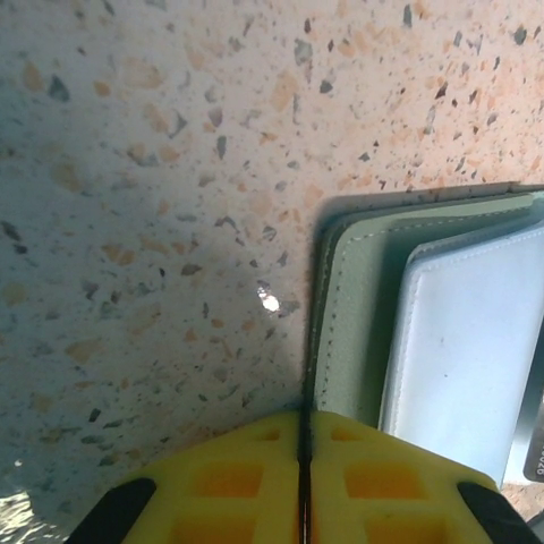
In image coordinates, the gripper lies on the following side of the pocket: left.
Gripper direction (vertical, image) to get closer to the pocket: up.
